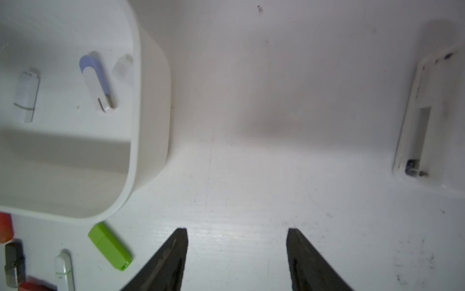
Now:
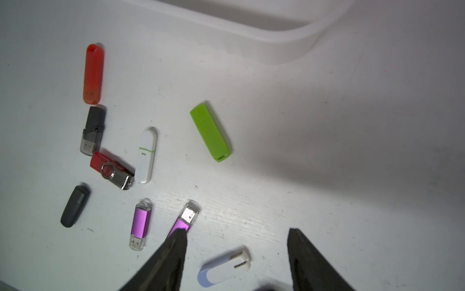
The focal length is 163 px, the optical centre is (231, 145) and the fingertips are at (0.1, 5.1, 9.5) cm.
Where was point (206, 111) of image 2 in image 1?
[101, 231]
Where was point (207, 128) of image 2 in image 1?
[104, 246]
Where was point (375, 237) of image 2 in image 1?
out of view
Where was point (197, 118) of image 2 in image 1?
[94, 239]
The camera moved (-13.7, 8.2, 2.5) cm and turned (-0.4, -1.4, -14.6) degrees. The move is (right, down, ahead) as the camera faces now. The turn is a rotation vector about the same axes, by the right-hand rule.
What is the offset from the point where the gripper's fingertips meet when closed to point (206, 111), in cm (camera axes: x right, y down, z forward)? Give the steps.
Match in image 1: (101, 231)
Lens distortion: small
With the camera's turn undone = (101, 231) rotated by (0.4, 1.4, 14.6) degrees = (91, 194)
Shift in x = 91 - 206 = -115 px
Pixels from centre = 91 - 231 = -140 px
Depth = (focal length * move right - pixels from centre * move ahead) / shift = (163 * (-13.7) - (-140) * 2.5) / (-115) = (-2233.1 - (-350)) / (-115) = -1883.1 / (-115) = 16.4 cm
Right of the camera: about -2.5 cm
Down from the camera: about -3.1 cm
Offset = (right, down, depth) - fingertips = (-2.5, -3.1, 16.4) - (0.1, 5.1, 9.5) = (-2.6, -8.2, 6.9) cm
Would closing now pinch that exact spot? no
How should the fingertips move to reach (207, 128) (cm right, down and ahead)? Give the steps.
Match in image 1: (104, 246)
Lens distortion: small
With the camera's turn undone = (104, 246) rotated by (0.4, 1.4, 14.6) degrees = (90, 209)
Shift in x = 90 - 207 = -117 px
Pixels from centre = 90 - 231 = -141 px
Depth = (focal length * move right - pixels from centre * move ahead) / shift = (163 * (-13.7) - (-141) * 2.5) / (-117) = (-2233.1 - (-352.5)) / (-117) = -1880.6 / (-117) = 16.1 cm
Right of the camera: about -2.4 cm
Down from the camera: about -1.5 cm
Offset = (right, down, depth) - fingertips = (-2.4, -1.5, 16.1) - (0.1, 5.1, 9.5) = (-2.5, -6.6, 6.6) cm
Would closing now pinch that exact spot? no
